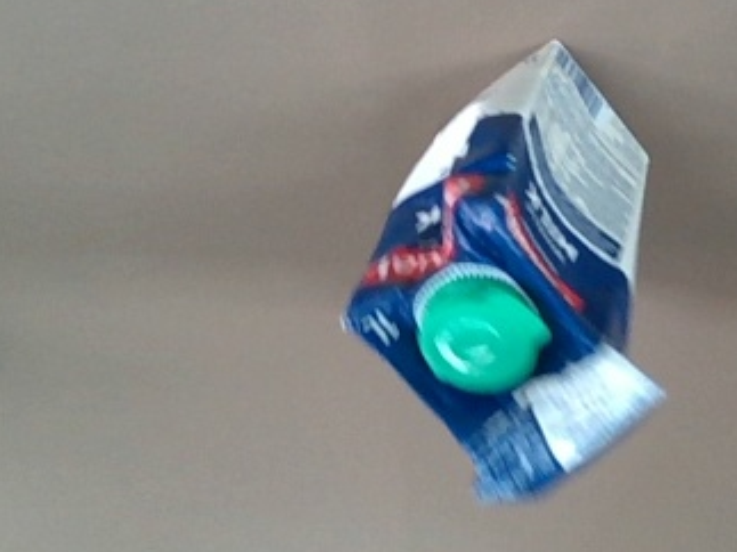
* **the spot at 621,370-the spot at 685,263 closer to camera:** The spot at 621,370.
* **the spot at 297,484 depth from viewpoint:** 531 millimeters.
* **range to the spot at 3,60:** 458 millimeters.
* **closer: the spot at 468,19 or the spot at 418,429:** The spot at 468,19.
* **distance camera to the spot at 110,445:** 556 millimeters.
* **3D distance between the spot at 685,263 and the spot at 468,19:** 152 millimeters.
